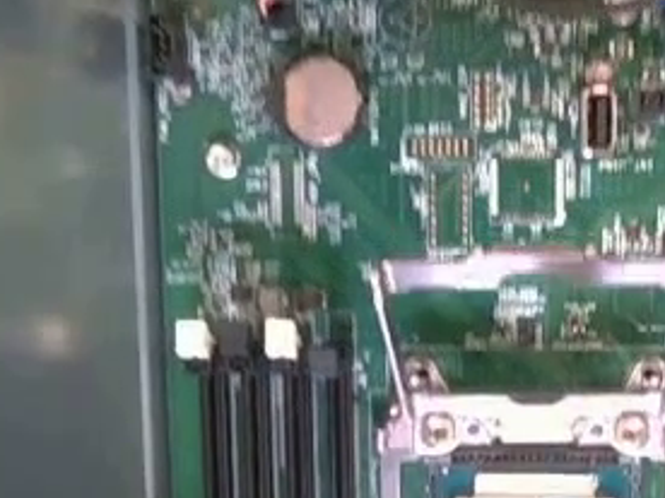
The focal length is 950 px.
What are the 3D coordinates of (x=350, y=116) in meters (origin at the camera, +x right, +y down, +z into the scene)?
(0.005, -0.030, 0.222)

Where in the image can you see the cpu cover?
[540, 268]

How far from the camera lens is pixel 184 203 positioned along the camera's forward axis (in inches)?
9.34

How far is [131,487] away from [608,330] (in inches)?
4.62

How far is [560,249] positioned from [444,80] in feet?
0.16

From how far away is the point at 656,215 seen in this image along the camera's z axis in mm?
214

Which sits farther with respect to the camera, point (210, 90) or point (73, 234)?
point (210, 90)

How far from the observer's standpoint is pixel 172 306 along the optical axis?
240 mm

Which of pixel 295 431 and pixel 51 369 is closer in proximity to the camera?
pixel 51 369

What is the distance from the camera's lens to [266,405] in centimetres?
23.3

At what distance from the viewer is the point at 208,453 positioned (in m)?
0.24

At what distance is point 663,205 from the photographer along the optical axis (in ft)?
0.70

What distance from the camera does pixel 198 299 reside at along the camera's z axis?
23.9 centimetres

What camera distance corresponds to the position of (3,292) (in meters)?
0.18

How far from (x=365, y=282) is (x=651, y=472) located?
0.08 meters

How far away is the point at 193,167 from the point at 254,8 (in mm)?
40

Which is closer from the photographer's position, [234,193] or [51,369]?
[51,369]

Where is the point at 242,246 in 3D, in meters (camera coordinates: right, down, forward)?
(-0.021, -0.001, 0.235)
